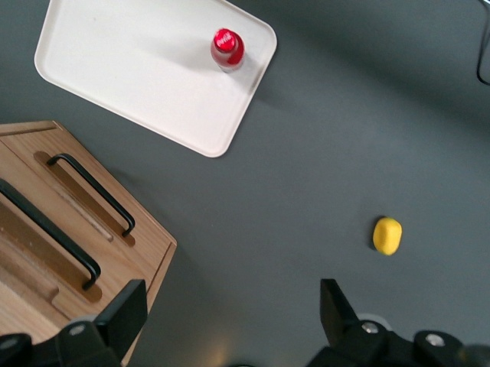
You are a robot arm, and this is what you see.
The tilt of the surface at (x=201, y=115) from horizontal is 0°.
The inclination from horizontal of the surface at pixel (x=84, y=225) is 89°.
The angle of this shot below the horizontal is 74°.
